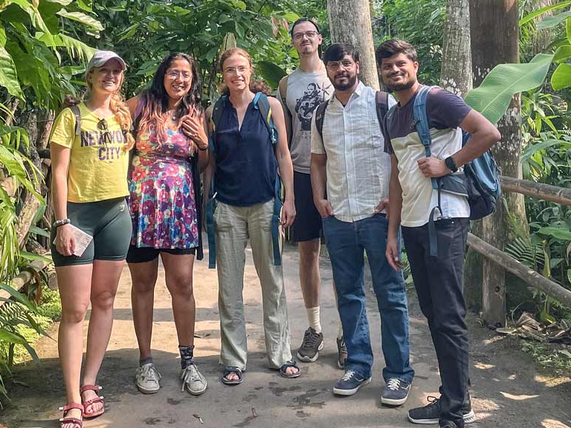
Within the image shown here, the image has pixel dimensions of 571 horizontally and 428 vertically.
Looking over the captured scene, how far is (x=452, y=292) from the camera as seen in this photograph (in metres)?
3.28

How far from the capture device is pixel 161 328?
533 cm

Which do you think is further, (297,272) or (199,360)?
(297,272)

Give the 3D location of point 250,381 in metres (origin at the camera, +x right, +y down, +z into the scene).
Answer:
(-0.20, 0.94, 4.18)

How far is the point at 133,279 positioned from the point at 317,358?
124cm

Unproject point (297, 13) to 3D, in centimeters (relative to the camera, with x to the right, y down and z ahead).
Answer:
(10, -158, 586)

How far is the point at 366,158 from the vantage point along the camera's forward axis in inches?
155

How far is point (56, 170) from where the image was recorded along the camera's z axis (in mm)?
3530

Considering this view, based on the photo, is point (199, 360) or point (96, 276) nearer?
point (96, 276)

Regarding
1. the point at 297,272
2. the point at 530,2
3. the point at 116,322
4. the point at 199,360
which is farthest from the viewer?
the point at 530,2

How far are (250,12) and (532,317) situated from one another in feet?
9.70

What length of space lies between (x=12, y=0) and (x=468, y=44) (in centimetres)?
811

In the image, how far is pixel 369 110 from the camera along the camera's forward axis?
3.96 meters

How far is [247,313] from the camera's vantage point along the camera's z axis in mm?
5801

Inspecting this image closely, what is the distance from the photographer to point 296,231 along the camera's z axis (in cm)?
441

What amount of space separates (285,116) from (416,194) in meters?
1.35

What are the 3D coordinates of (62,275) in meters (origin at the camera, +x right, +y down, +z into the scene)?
(-1.07, 0.29, 3.55)

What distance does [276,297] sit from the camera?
4.27 m

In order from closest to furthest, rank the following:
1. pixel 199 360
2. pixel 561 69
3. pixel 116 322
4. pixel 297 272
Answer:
pixel 561 69 → pixel 199 360 → pixel 116 322 → pixel 297 272

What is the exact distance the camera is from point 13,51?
7.39 ft

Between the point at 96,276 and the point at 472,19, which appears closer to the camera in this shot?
the point at 96,276

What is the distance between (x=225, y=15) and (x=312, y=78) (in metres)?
1.25

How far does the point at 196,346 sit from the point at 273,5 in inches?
102
